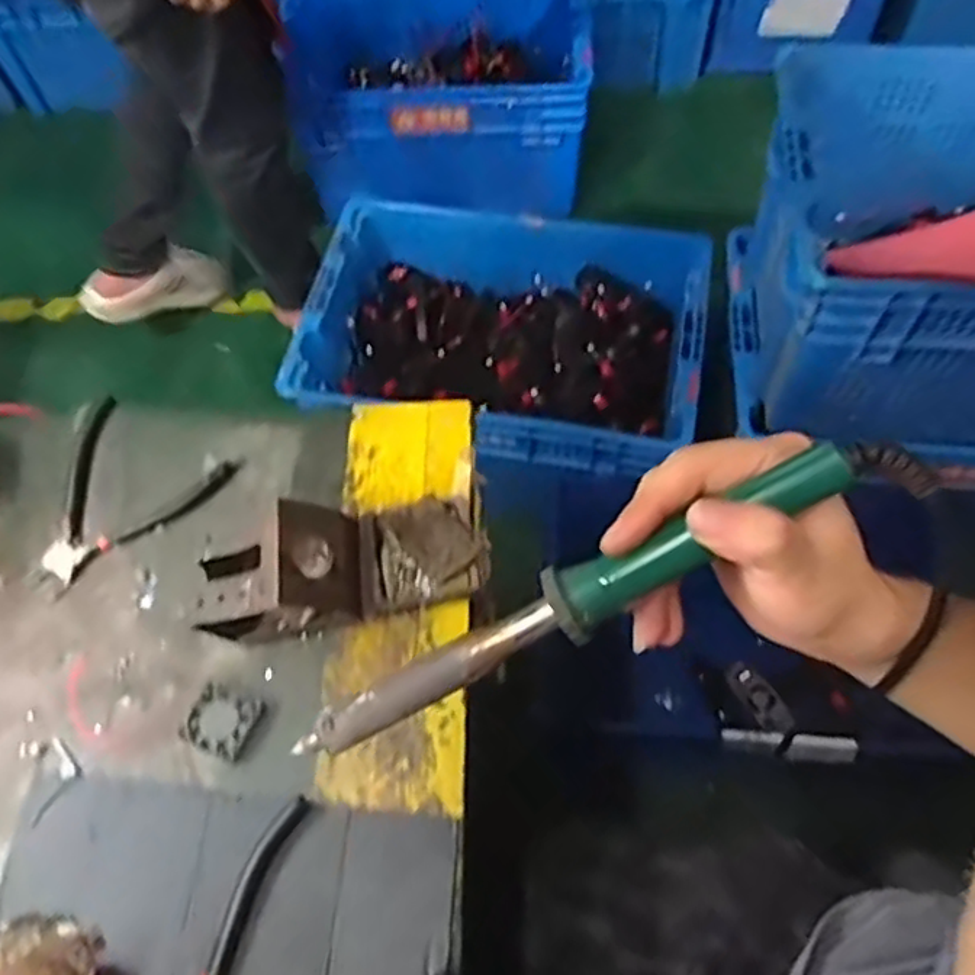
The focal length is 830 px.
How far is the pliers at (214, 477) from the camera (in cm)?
60.2
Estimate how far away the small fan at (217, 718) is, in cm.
51.6
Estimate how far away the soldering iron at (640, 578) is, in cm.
33.8
